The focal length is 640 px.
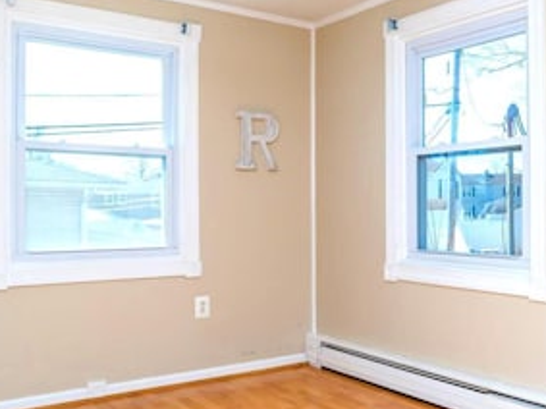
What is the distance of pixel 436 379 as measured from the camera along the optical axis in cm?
342

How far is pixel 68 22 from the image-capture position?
3822 millimetres

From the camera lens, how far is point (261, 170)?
4388mm

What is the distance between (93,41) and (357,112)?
163 centimetres

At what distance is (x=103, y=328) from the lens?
395 cm

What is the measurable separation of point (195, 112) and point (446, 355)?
6.96ft

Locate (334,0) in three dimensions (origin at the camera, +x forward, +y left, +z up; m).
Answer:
(4.03, -0.40, 1.30)

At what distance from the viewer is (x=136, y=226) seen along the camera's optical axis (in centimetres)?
411

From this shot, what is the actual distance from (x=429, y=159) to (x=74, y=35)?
217 centimetres

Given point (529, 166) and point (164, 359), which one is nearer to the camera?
point (529, 166)

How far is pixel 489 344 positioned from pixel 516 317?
9.5 inches

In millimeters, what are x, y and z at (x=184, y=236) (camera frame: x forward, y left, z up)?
(4153, 523, -193)

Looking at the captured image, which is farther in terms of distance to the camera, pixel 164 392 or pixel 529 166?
pixel 164 392

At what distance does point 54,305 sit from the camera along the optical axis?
3824 mm

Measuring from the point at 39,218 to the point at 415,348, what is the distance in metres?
2.24

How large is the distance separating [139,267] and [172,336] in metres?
0.48

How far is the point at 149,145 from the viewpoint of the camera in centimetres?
411

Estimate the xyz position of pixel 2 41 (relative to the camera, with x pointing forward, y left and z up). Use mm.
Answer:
(3652, 1385, 864)

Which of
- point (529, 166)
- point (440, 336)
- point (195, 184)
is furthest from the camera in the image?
point (195, 184)

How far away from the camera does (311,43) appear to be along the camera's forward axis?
4584 millimetres

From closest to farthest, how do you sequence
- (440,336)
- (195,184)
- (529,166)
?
(529,166), (440,336), (195,184)

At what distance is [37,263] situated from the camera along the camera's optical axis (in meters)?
3.80
